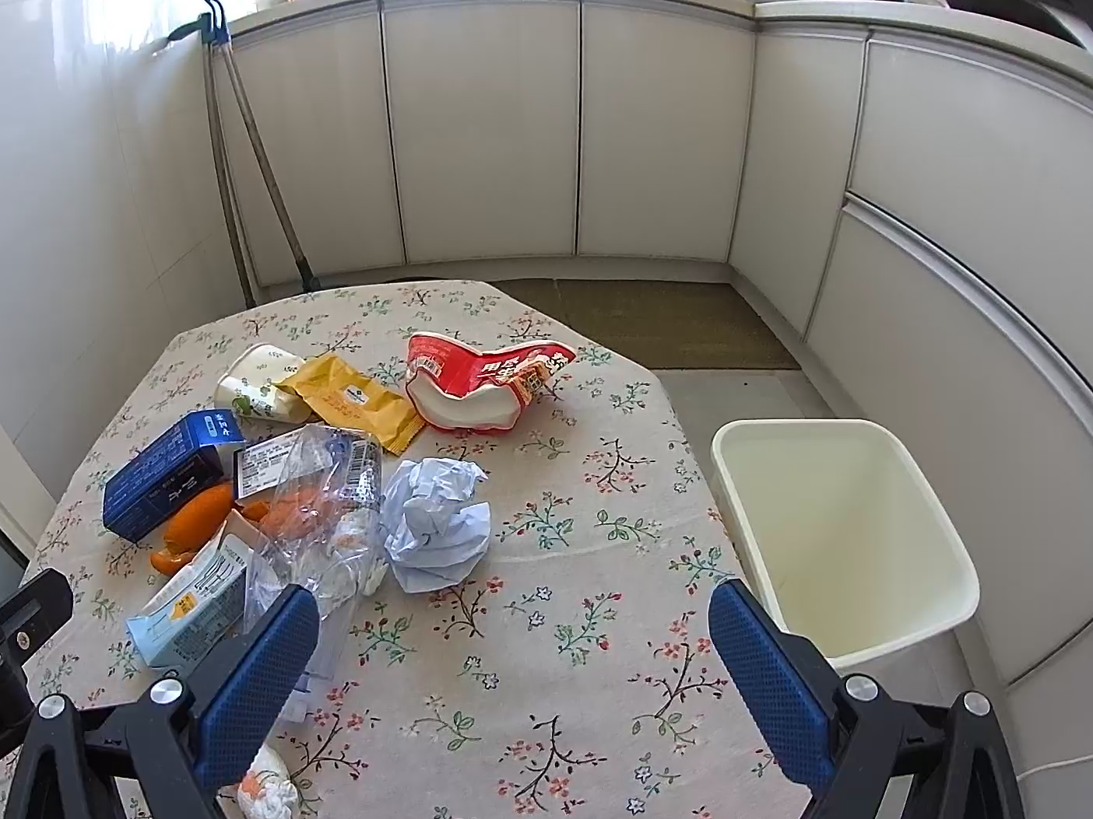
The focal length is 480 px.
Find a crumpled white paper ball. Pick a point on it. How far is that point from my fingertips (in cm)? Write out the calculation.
Where the fingertips would meet: at (517, 588), depth ≈ 12.9 cm
Crumpled white paper ball: at (434, 529), depth ≈ 24.9 cm
Forward = object depth − fingertip depth = 24.9 − 12.9 = 12.0 cm
Right of the fingertips ≈ -4.3 cm
Down from the fingertips ≈ 0.2 cm
Straight-line distance = √(forward² + right² + down²) = √(12.0² + (-4.3)² + 0.2²) = 12.7 cm
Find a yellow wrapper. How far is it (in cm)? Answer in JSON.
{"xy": [353, 400], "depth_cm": 39.7}
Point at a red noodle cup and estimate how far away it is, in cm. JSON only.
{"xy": [485, 389], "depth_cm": 34.2}
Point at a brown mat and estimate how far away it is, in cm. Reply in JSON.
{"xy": [648, 323], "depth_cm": 101.2}
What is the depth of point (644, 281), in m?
1.157
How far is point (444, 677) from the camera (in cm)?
24.7
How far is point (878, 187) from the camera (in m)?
0.504
